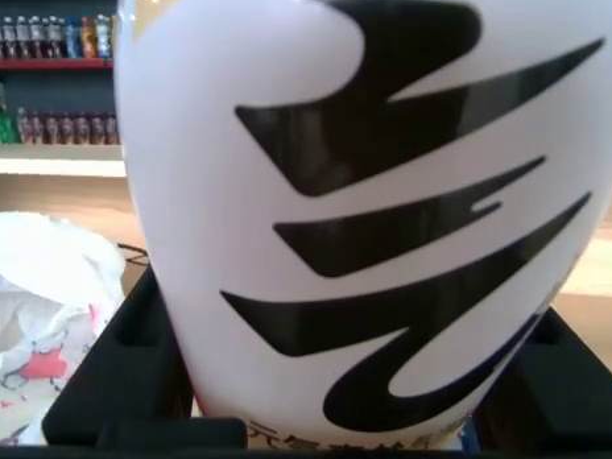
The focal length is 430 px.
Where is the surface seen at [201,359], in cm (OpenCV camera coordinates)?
(-1.8, 2.2, 7.4)

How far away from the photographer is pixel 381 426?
0.237 feet

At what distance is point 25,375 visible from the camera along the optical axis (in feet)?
1.26

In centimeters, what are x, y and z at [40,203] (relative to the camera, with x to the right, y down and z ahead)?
(-38.7, -3.8, 61.0)

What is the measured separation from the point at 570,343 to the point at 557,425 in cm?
2.1

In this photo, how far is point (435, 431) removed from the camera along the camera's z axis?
7.7 centimetres

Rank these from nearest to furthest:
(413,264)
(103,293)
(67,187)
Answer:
(413,264) < (103,293) < (67,187)

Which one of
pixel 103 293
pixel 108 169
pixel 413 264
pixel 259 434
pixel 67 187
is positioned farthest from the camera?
pixel 67 187

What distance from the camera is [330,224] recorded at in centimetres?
5.2

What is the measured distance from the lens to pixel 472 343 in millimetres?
65

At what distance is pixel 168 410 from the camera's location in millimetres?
73

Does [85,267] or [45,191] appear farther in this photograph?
[45,191]

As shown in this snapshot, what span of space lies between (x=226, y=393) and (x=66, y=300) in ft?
1.26

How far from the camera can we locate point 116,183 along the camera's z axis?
0.58m

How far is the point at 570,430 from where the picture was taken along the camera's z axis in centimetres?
6.4

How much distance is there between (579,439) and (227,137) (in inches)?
2.62

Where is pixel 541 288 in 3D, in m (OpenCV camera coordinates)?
(0.034, 0.009, 0.063)

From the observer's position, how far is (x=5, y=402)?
13.81 inches

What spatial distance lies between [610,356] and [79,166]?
590 mm

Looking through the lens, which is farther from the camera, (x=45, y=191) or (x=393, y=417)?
(x=45, y=191)

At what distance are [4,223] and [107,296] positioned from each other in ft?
0.43

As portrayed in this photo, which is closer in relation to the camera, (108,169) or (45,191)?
(108,169)

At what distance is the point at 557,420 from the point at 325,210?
50 millimetres
